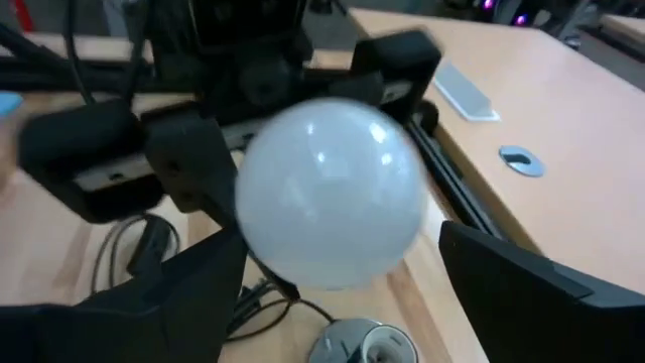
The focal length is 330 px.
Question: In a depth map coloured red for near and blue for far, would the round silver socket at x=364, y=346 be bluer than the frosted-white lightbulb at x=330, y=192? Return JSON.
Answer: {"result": "yes"}

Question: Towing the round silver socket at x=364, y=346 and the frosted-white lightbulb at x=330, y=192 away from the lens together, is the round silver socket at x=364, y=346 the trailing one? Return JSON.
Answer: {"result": "no"}

